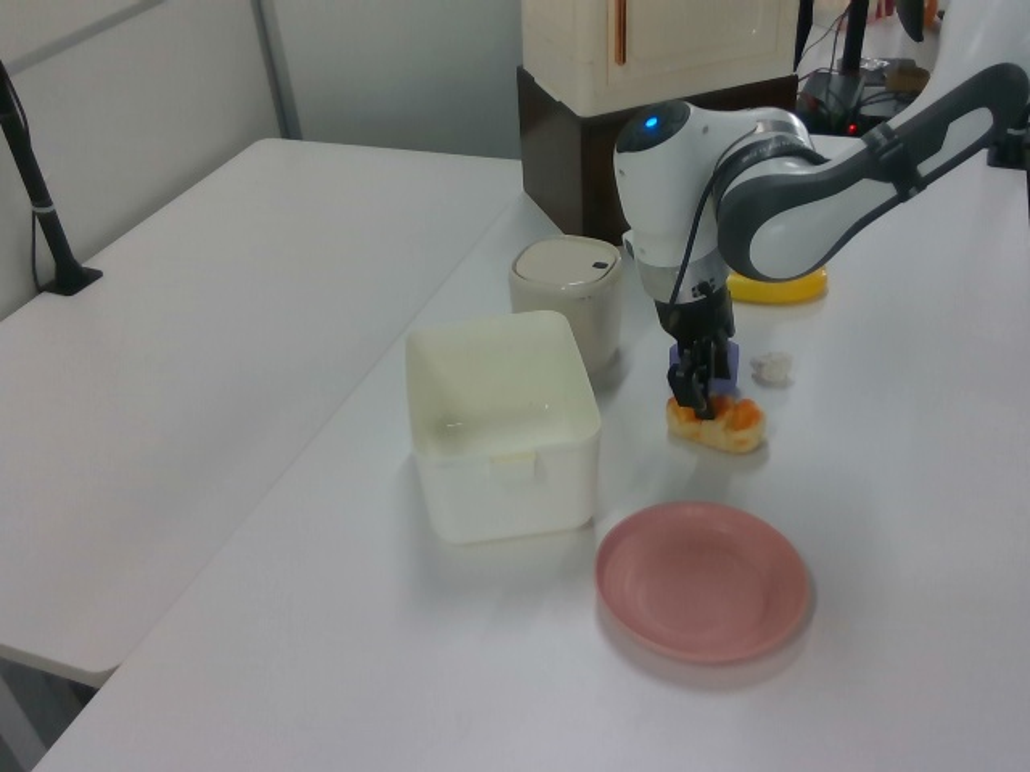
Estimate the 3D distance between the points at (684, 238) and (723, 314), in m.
0.115
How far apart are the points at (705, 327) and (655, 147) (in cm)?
21.4
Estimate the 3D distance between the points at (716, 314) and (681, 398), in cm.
10.3
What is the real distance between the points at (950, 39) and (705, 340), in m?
0.365
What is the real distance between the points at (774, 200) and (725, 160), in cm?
9.3
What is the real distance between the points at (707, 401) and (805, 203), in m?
0.317
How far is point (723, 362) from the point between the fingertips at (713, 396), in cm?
3.9
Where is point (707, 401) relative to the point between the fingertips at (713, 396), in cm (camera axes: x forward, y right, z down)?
-4.3, -1.6, 0.5
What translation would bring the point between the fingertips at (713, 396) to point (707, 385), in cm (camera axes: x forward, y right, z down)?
-6.1, -1.9, -1.3
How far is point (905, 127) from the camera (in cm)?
76.5
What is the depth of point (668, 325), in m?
0.999
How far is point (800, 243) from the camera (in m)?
0.800
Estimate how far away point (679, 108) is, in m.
0.859
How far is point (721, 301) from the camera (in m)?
0.978
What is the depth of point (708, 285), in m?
0.937
